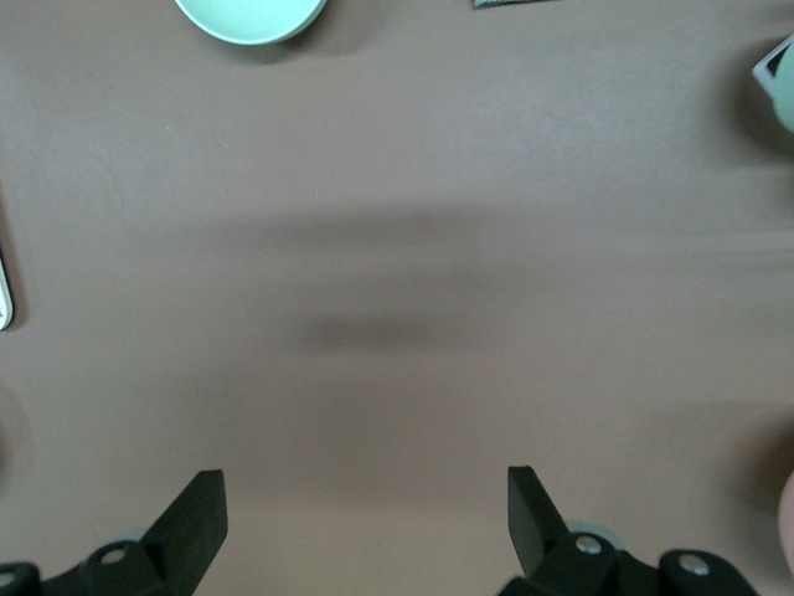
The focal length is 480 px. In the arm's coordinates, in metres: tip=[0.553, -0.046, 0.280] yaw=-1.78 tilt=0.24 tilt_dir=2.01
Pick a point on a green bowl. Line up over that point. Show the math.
Green bowl: at (236, 21)
Spot straight below the gripper: (443, 287)
Gap right in the picture ≈ -0.166 m
Gap up in the picture ≈ 0.218 m
Picture right, in the arm's axes = (cos(yaw), sin(yaw)) = (cos(-1.78), sin(-1.78)) = (-0.208, -0.978)
Picture up, in the arm's axes = (-sin(yaw), cos(yaw)) = (0.978, -0.208)
Move = gap right × picture right + gap up × picture up = -0.166 × (-0.208, -0.978) + 0.218 × (0.978, -0.208) = (0.248, 0.117) m
Goal = tip + move = (0.553, -0.046) + (0.248, 0.117) = (0.801, 0.071) m
Length of the move = √(0.248² + 0.117²) = 0.274 m
Lined up before moving (within 0.02 m)? 0.274 ≥ 0.02, so no
